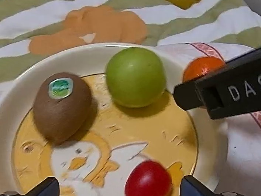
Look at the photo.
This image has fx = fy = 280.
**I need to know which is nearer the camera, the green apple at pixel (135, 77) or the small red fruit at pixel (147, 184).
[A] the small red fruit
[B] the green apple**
[A] the small red fruit

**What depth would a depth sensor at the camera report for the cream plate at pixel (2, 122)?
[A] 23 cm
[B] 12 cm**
[A] 23 cm

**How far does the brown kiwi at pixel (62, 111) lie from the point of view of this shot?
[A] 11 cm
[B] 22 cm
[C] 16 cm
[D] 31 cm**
[B] 22 cm

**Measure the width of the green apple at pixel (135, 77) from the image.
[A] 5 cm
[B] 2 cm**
[A] 5 cm

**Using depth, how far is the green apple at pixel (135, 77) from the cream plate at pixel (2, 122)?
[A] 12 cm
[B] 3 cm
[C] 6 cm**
[A] 12 cm

